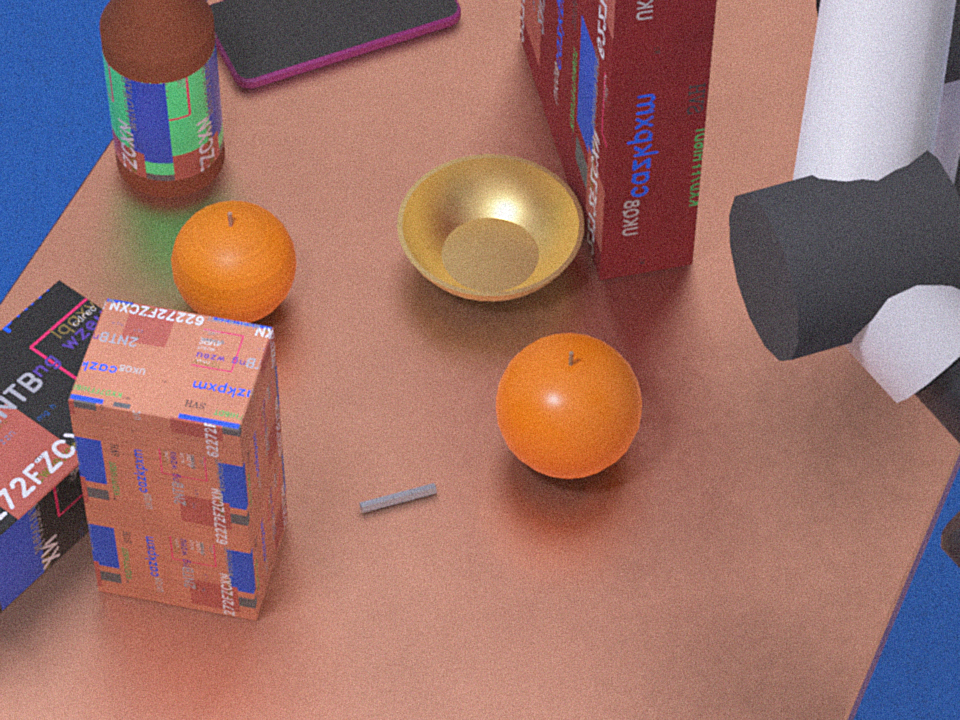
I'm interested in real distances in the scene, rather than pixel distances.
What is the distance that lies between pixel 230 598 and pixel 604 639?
0.660 ft

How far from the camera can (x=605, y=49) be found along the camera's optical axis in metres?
1.709

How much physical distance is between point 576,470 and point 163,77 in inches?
13.05

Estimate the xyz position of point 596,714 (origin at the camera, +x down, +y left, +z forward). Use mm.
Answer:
(187, -61, 1661)

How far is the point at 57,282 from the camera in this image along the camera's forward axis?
5.772ft

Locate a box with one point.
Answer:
(181, 457)

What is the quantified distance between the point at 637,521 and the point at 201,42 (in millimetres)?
371

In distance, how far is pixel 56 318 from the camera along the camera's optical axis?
174.3 cm

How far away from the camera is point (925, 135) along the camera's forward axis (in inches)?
60.97

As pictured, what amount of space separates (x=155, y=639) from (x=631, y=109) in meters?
0.388

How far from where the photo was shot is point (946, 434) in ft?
5.826

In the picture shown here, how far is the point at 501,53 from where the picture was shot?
1956 mm

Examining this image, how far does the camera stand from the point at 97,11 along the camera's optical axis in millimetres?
2979

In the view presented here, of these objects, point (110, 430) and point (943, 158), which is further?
point (943, 158)

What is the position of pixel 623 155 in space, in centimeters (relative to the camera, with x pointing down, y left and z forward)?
(-11.4, -8.0, 176.0)

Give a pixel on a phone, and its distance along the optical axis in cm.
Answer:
[316, 32], 195.5 cm

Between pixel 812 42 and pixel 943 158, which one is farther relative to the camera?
pixel 812 42

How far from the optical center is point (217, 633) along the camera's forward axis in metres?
1.691
